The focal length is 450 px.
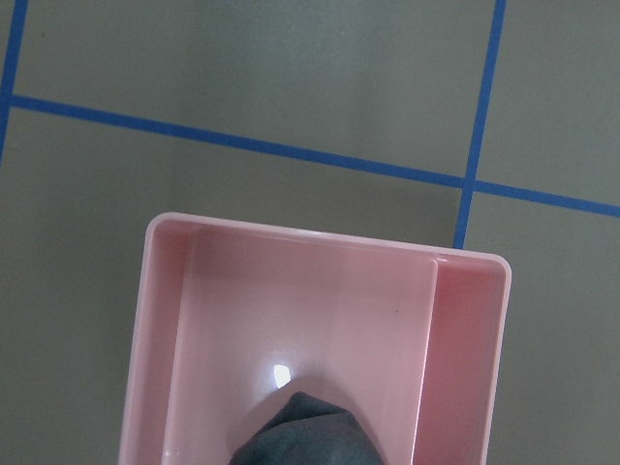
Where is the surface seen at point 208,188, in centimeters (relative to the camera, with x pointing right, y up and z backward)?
(-8.8, 3.7, -38.6)

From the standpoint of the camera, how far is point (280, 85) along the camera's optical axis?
1.277 feet

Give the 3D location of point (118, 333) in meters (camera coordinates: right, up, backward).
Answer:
(-0.164, -0.088, -0.382)

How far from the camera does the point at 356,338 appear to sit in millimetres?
400

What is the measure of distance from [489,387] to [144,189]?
31.0 cm

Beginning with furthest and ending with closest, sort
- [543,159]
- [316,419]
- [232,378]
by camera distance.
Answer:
[543,159], [232,378], [316,419]

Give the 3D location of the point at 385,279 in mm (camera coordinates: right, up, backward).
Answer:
(66, -43, -402)

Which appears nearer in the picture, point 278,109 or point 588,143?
point 278,109

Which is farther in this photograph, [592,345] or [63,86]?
[592,345]

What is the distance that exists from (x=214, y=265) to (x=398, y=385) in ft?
0.65

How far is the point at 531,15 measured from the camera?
0.41 meters

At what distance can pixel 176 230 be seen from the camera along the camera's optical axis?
1.079ft

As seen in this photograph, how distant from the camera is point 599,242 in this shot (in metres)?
0.42

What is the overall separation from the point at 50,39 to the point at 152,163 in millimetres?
130

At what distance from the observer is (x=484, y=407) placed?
0.31 meters

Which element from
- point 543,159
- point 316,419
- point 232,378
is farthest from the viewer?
point 543,159

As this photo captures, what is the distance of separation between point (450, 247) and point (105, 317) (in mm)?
310

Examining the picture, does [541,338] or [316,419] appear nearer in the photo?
[316,419]

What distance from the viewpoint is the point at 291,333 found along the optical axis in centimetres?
39.4

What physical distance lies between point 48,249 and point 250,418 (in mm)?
224

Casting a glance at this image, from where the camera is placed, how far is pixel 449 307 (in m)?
0.38

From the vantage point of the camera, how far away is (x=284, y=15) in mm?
388

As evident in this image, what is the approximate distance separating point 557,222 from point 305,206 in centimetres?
23.8
